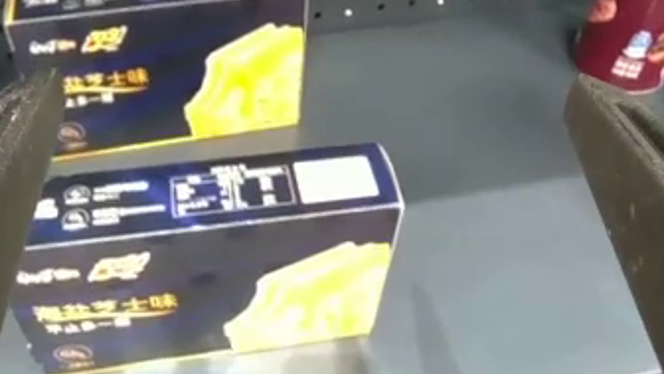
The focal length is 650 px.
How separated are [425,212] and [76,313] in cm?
20.6

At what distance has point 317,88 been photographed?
0.449m

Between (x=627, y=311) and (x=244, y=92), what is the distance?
0.239m

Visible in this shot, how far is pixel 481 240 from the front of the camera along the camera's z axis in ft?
1.250

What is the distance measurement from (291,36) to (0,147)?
11.41 inches

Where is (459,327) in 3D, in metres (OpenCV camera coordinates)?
(0.063, 0.070, 0.344)

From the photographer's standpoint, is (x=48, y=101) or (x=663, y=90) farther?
(x=663, y=90)

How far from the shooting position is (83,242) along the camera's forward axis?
0.754 feet

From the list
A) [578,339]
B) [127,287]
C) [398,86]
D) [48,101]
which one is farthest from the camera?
[398,86]

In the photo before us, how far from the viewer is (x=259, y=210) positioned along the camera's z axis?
0.810ft

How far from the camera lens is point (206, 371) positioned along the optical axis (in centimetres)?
31.4

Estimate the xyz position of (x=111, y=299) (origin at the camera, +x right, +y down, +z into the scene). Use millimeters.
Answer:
(-88, 45, 259)

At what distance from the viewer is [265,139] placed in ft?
1.358

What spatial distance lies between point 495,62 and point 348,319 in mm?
250

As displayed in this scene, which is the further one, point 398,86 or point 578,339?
point 398,86

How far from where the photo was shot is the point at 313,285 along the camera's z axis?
286 millimetres

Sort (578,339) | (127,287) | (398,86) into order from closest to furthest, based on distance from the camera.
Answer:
(127,287) → (578,339) → (398,86)

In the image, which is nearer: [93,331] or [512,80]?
[93,331]

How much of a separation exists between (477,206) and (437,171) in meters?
0.033

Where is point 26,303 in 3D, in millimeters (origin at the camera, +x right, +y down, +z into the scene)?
(-119, 46, 248)

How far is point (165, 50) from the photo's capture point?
34.9 cm

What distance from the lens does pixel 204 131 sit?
1.330 ft
